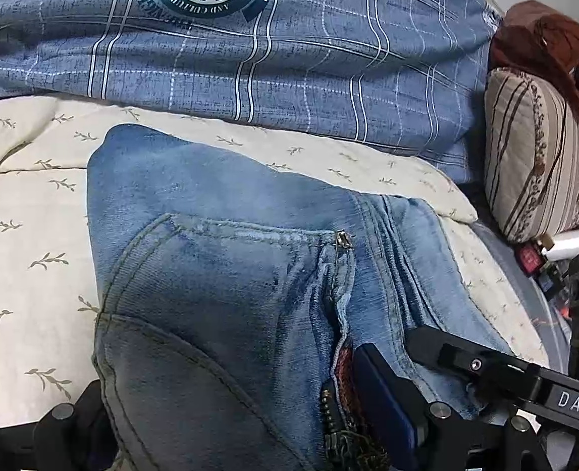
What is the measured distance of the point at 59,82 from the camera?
0.215 meters

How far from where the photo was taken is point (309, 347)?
0.372ft

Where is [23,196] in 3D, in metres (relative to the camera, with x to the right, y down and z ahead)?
(-0.197, -0.036, 0.169)

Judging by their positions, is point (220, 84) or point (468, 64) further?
point (468, 64)

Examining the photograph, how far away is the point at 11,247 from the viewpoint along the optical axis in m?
0.139

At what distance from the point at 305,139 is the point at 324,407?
1.013 feet

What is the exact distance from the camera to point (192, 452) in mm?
72

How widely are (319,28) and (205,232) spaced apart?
33.6cm

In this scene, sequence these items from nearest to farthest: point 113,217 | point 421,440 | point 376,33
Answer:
point 421,440 → point 113,217 → point 376,33

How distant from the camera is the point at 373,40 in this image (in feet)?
1.115

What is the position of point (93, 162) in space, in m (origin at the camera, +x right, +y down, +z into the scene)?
(-0.100, -0.041, 0.136)

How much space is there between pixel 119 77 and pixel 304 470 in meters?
0.339

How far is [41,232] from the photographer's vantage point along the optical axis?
0.514ft

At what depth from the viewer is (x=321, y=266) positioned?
0.140m

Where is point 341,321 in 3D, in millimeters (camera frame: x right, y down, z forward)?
(23, 36, 126)

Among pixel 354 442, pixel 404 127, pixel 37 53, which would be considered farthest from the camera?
pixel 404 127

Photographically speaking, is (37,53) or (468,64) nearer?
(37,53)

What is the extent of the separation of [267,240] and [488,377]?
129 mm

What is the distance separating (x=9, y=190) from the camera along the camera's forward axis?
0.167 m

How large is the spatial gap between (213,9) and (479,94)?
0.522 m

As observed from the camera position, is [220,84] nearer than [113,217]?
No

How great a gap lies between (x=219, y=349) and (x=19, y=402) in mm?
109

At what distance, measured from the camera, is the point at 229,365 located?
9.5 cm
